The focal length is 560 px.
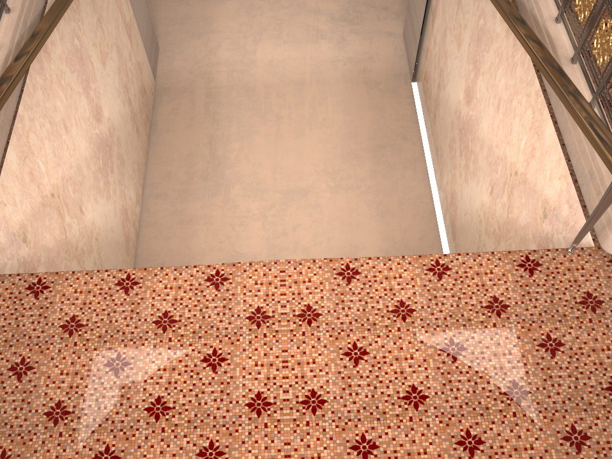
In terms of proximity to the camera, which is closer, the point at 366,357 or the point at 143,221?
the point at 366,357

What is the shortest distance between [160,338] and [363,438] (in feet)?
4.35

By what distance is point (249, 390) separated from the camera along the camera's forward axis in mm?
3110

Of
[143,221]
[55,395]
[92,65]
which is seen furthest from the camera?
[143,221]

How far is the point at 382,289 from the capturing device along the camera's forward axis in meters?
3.46

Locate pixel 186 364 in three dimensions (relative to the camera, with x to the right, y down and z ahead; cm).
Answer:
(-70, 79, 320)

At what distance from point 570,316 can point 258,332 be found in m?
1.86

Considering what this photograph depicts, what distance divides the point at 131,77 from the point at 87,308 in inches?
194

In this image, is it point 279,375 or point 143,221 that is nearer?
point 279,375

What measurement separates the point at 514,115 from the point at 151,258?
4.53m

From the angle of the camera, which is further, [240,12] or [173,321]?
[240,12]

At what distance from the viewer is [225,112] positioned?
8553 millimetres

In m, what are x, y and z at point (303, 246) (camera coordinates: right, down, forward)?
(-0.03, 0.22, 7.20)

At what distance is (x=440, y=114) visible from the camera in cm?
744

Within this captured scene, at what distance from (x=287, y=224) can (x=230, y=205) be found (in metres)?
0.83

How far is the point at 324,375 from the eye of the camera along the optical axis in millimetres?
3154

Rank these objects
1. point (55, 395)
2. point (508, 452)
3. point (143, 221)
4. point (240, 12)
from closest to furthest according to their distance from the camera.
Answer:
1. point (508, 452)
2. point (55, 395)
3. point (143, 221)
4. point (240, 12)

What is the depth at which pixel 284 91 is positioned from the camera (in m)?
8.78

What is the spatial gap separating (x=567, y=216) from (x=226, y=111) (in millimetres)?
5722

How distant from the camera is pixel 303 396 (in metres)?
3.09

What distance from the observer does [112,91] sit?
6736mm

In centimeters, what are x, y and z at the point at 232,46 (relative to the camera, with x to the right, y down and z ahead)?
(-119, -291, 938)

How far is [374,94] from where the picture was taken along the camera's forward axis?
8.71 m
